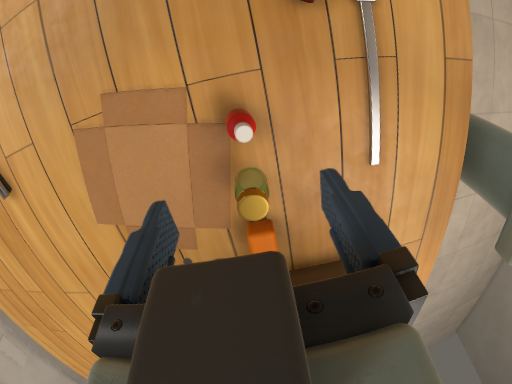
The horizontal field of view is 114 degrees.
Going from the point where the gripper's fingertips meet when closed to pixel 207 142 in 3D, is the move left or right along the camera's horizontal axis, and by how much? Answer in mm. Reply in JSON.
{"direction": "left", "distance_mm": 61}

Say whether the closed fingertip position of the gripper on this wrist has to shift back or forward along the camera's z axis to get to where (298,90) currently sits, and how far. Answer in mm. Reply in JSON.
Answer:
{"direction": "forward", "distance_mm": 166}

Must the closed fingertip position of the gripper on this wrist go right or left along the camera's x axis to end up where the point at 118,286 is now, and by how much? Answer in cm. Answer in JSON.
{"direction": "left", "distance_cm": 5.1}

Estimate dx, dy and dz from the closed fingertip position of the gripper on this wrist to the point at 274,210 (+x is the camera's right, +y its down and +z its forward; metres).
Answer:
(0.037, 0.023, 0.262)

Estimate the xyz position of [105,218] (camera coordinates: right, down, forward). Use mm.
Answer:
(-269, 47, 407)

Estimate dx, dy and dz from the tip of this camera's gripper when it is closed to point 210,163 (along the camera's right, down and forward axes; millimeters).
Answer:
(-59, -49, 211)

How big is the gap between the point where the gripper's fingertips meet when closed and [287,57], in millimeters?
236

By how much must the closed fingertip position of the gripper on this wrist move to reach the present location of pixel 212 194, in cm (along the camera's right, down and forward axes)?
(-6.0, -0.4, 23.7)

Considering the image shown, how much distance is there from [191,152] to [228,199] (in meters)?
0.094

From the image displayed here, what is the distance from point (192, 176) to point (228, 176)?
0.054 meters

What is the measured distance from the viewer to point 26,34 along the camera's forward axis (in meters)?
0.232

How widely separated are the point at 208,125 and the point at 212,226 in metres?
0.172

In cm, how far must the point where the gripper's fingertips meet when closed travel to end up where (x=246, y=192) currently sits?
16.4

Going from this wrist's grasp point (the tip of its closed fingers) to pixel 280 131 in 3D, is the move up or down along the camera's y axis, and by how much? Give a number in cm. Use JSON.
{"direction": "up", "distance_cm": 9.2}

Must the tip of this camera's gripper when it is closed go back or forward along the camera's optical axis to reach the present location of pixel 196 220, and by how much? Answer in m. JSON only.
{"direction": "forward", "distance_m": 0.260}

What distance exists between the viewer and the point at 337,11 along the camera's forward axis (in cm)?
26.9

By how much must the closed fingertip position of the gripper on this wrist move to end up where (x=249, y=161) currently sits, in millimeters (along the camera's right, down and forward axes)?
(-3, -52, 216)

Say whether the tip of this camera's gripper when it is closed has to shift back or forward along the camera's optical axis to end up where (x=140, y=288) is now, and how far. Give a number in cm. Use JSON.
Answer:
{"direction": "back", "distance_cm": 6.2}

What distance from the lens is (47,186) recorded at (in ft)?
1.206

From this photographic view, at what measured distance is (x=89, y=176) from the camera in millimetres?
363
